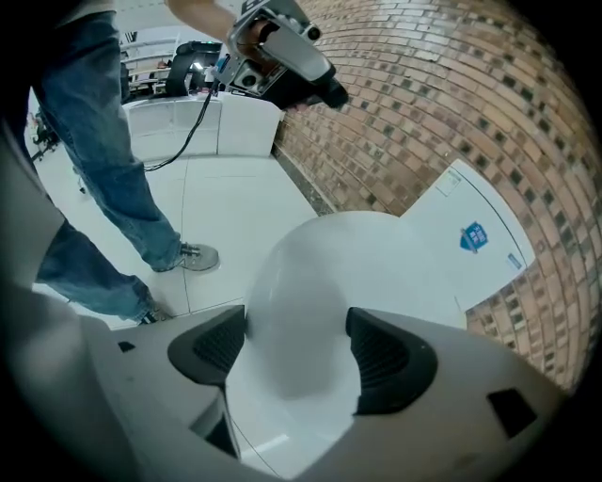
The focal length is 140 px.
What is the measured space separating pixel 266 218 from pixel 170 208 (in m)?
0.537

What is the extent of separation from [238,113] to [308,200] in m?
0.896

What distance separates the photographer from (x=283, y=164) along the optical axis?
3.998 feet

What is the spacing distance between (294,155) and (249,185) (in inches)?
18.66

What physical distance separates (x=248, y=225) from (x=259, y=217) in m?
0.083

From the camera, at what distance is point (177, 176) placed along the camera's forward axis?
2.469ft

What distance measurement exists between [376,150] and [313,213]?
1.804ft

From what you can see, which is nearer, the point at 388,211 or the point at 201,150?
the point at 388,211

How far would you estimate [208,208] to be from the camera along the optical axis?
0.693 m

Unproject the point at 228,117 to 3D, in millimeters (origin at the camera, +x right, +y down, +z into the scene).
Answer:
(-521, -928, 831)

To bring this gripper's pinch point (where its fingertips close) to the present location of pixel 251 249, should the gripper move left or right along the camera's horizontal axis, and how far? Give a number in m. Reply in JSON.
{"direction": "left", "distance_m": 0.198}

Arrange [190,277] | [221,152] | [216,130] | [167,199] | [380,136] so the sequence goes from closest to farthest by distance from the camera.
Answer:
1. [190,277]
2. [380,136]
3. [167,199]
4. [216,130]
5. [221,152]

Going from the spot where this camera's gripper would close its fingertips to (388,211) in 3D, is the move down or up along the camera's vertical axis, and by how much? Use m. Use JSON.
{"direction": "up", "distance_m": 0.175}

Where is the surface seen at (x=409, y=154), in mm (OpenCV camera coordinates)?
(468, -341, 440)

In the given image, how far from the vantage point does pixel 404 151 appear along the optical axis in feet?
1.481

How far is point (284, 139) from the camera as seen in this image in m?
1.164

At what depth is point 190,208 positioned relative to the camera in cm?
65.0

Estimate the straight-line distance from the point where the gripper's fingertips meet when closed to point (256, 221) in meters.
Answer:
0.692

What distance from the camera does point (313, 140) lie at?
0.876 meters

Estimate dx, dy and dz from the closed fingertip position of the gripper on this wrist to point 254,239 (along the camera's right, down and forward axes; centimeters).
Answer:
(-19.6, -4.4, 56.9)

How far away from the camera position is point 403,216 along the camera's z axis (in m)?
0.386

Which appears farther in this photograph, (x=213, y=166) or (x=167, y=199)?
(x=213, y=166)

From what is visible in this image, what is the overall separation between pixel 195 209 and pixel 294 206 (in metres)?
0.609

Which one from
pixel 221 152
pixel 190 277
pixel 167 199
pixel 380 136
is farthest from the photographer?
pixel 221 152

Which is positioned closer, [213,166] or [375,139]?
[375,139]

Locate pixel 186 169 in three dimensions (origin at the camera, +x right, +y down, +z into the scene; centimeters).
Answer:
(-79.2, -49.3, 81.9)

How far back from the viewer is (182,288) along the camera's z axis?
428 millimetres
